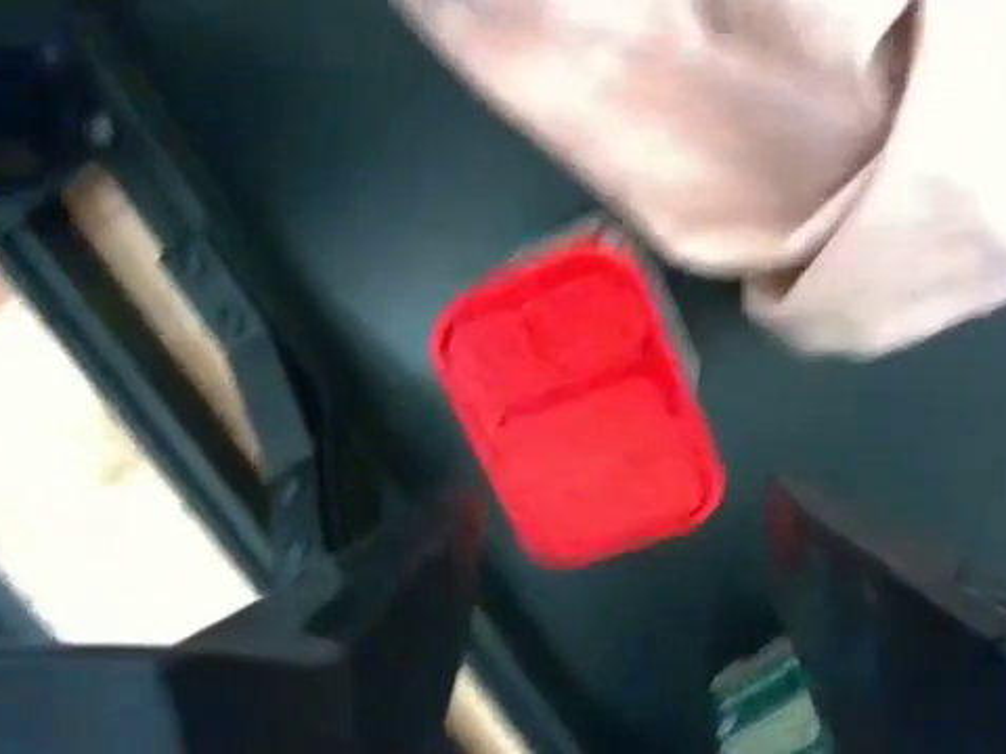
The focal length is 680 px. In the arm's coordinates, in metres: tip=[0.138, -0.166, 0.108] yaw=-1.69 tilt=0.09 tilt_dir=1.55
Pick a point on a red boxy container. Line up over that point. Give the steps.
Red boxy container: at (558, 359)
Where the gripper would land: (624, 409)
Offset right in the image ≈ -0.014 m
Offset up in the image ≈ 0.011 m
Image right, in the arm's axes = (cos(yaw), sin(yaw)) = (cos(-1.69), sin(-1.69)) = (-0.119, -0.993)
Image up, in the arm's axes = (-sin(yaw), cos(yaw)) = (0.993, -0.119)
Move = offset right * image right + offset up * image up = -0.014 * (-0.119, -0.993) + 0.011 * (0.993, -0.119) = (0.013, 0.013) m
Target = tip + move = (0.138, -0.166) + (0.013, 0.013) = (0.151, -0.153) m
Length of the move = sqrt(0.013^2 + 0.013^2) = 0.018 m
Lined up to begin with (within 0.02 m)? 0.018 < 0.02, so yes
